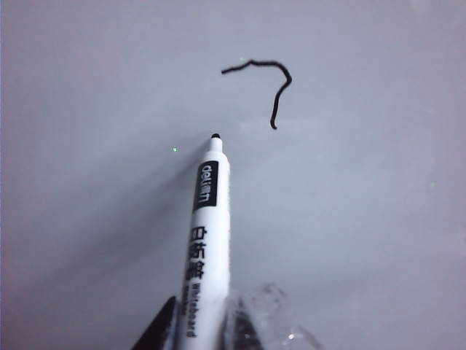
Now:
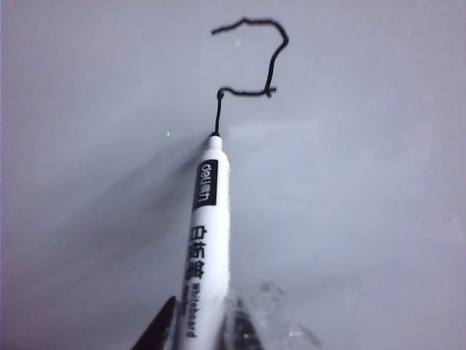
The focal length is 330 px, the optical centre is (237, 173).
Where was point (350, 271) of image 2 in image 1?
[353, 288]
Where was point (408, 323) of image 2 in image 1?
[409, 336]
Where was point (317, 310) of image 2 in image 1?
[323, 325]
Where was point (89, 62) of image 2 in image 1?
[111, 99]
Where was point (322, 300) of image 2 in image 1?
[327, 315]
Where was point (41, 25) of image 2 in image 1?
[68, 67]
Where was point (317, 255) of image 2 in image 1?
[322, 273]
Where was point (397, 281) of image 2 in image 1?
[397, 297]
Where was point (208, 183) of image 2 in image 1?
moved
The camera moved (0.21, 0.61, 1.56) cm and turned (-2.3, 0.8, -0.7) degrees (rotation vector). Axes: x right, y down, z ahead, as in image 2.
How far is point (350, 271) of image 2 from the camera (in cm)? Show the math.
Match in image 1: (353, 288)
Lens distortion: small
Without the rotation = (353, 288) rotated by (2.3, -0.8, 0.7) degrees = (345, 274)
Shift in x = 345 − 350 = -5 px, too small to triangulate
Depth by eye ≈ 17.7 cm
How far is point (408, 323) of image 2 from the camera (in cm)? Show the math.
Match in image 1: (409, 336)
Lens distortion: small
Without the rotation = (409, 336) rotated by (2.3, -0.8, 0.7) degrees = (398, 321)
Shift in x = 398 − 408 = -10 px
Pixels from centre = 398 − 237 = 161 px
Depth = (focal length × move right − pixels from centre × move ahead) ÷ shift = (330 × 0.21 − 161 × 1.56) ÷ (-10) = (69.3 − 251.16) ÷ (-10) = -181.86 ÷ (-10) = 18.2 cm
